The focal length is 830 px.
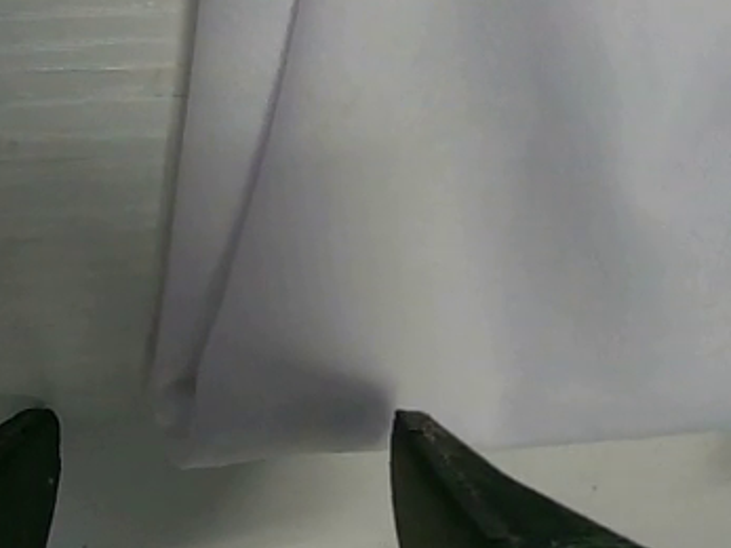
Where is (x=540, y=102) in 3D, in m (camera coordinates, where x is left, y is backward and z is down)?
(-0.032, -0.162, -0.032)

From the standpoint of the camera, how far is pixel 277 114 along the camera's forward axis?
136 millimetres

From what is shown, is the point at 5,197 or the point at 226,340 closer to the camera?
the point at 5,197

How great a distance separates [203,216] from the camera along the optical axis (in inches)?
5.43

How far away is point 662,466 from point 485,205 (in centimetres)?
12.3

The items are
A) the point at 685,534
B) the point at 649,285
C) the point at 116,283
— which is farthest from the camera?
the point at 685,534

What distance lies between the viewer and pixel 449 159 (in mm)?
158

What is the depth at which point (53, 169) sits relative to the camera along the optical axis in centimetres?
12.2

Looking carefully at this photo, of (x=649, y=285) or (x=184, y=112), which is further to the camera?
(x=649, y=285)

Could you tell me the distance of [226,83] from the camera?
0.129m

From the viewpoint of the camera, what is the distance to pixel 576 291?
19.2 cm

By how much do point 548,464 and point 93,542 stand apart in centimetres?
11.9

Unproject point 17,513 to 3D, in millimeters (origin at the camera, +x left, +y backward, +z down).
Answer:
(53, -118, 36)

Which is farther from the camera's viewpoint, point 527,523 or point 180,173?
point 180,173

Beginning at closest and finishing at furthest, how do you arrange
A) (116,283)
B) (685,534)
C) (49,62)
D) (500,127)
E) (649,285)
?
(49,62) < (116,283) < (500,127) < (649,285) < (685,534)

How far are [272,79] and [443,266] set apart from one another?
0.183 feet

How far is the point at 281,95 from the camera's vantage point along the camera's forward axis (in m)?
0.135

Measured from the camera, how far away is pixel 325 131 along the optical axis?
0.466 ft

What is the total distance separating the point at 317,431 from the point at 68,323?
0.202 ft

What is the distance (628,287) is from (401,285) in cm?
6.3

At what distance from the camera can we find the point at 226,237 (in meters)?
0.142

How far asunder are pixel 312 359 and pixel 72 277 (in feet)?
0.173

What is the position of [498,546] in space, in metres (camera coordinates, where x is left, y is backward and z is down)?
(-0.013, -0.086, 0.028)
